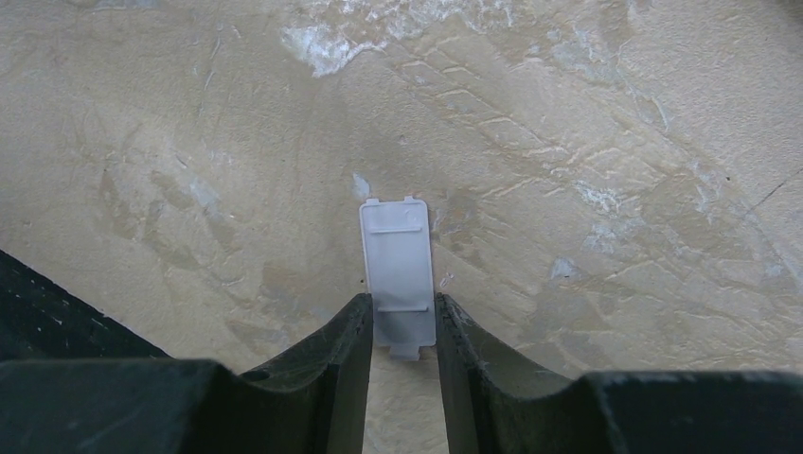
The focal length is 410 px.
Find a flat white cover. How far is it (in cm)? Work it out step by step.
Pixel: (398, 251)
Endpoints: (367, 281), (432, 276)
Size in pixels = √((432 - 367)² + (281 - 276)²) = 65 px
Physical size ≈ 2.4 cm
Distance = focal length · physical size / size in pixels = 410 · 2.4 / 65 = 15.1 cm
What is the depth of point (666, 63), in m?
0.124
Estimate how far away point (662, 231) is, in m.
0.136
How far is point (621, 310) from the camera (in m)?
0.145
